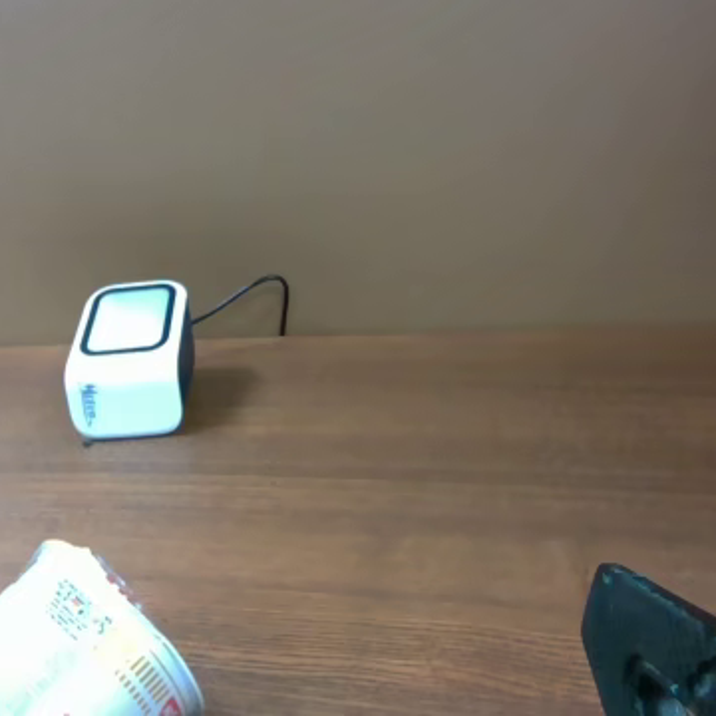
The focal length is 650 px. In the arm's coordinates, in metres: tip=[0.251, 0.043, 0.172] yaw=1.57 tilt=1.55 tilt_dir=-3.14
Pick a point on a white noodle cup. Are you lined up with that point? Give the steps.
White noodle cup: pixel (72, 637)
Spot straight below the gripper: below the picture
Gap right in the picture ≈ -0.086 m
Gap up in the picture ≈ 0.094 m
Picture right, in the arm's axes = (cos(yaw), sin(yaw)) = (cos(1.57), sin(1.57)) = (0.001, 1.000)
Picture up, in the arm's axes = (-sin(yaw), cos(yaw)) = (-1.000, 0.001)
Move = gap right × picture right + gap up × picture up = -0.086 × (0.001, 1.000) + 0.094 × (-1.000, 0.001) = (-0.094, -0.086) m
Goal = tip + move = (0.251, 0.043) + (-0.094, -0.086) = (0.157, -0.043) m
Length of the move = √((-0.094)² + (-0.086)²) = 0.127 m
Lined up (within 0.02 m)? 0.127 ≥ 0.02, so no
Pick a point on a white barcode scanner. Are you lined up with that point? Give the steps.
White barcode scanner: pixel (134, 358)
Spot straight below the gripper: below the picture
Gap right in the picture ≈ -0.124 m
Gap up in the picture ≈ 0.368 m
Picture right, in the arm's axes = (cos(yaw), sin(yaw)) = (cos(1.57), sin(1.57)) = (0.001, 1.000)
Picture up, in the arm's axes = (-sin(yaw), cos(yaw)) = (-1.000, 0.001)
Move = gap right × picture right + gap up × picture up = -0.124 × (0.001, 1.000) + 0.368 × (-1.000, 0.001) = (-0.368, -0.124) m
Goal = tip + move = (0.251, 0.043) + (-0.368, -0.124) = (-0.117, -0.081) m
Length of the move = √((-0.368)² + (-0.124)²) = 0.388 m
Lined up (within 0.02 m)? 0.388 ≥ 0.02, so no
